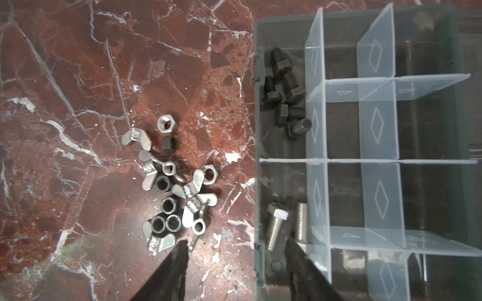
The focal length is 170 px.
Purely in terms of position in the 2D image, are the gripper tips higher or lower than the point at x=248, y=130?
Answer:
Lower.
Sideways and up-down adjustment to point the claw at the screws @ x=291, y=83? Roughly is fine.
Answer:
7 cm to the right, 6 cm up.
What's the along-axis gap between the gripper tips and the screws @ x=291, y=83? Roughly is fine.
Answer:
16 cm.
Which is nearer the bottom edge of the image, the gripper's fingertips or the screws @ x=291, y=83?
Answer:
The gripper's fingertips.
